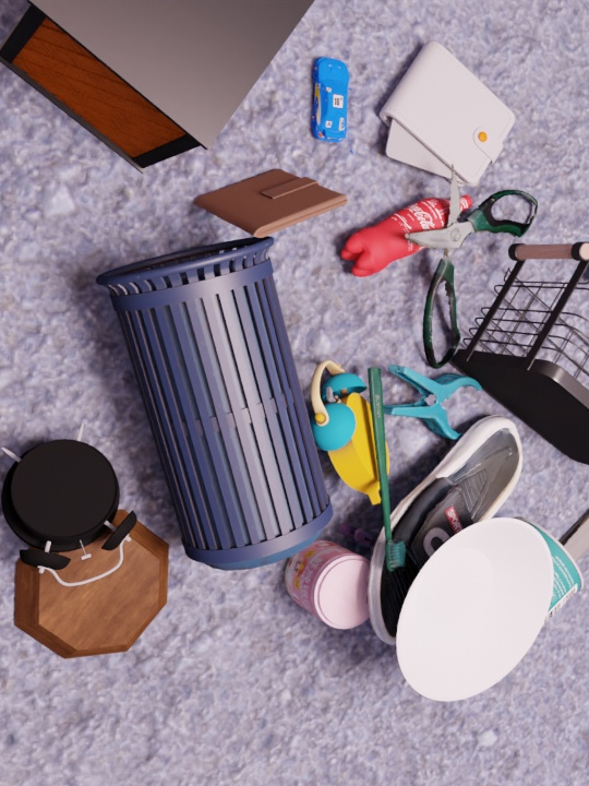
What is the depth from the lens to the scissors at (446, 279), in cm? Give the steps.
Edge pixels: (529, 193), (427, 364)
Actual size across the view ~ 19.3 cm
Size in pixels = sqrt((529 - 427)**2 + (364 - 193)**2) = 199 px
Focal length ~ 1000 px
Depth = focal length * actual size / size in pixels = 1000 * 19.3 / 199 = 97.0 cm
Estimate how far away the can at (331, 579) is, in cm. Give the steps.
Edge pixels: (328, 540), (328, 626)
Actual size across the view ~ 7.8 cm
Size in pixels = 626 - 540 = 86 px
Depth = focal length * actual size / size in pixels = 1000 * 7.8 / 86 = 90.7 cm
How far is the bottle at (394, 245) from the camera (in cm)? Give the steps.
Edge pixels: (340, 256), (448, 201)
Actual size across the view ~ 11.4 cm
Size in pixels = sqrt((448 - 340)**2 + (256 - 201)**2) = 121 px
Depth = focal length * actual size / size in pixels = 1000 * 11.4 / 121 = 94.2 cm
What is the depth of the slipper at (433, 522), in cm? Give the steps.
Edge pixels: (516, 426), (369, 614)
Actual size across the view ~ 22.5 cm
Size in pixels = sqrt((516 - 369)**2 + (614 - 426)**2) = 239 px
Depth = focal length * actual size / size in pixels = 1000 * 22.5 / 239 = 94.1 cm
